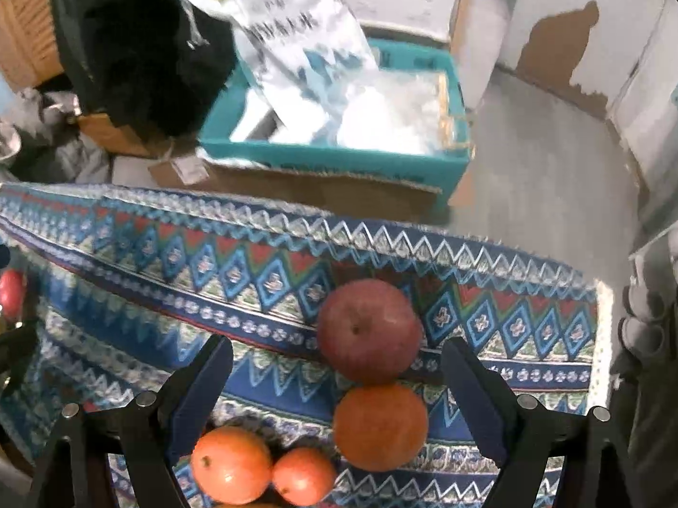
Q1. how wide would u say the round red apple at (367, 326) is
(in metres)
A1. 0.068m

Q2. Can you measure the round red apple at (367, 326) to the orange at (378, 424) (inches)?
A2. 2.5in

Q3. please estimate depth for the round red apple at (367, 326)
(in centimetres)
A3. 18.1cm

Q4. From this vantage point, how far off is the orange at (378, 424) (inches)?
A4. 6.5in

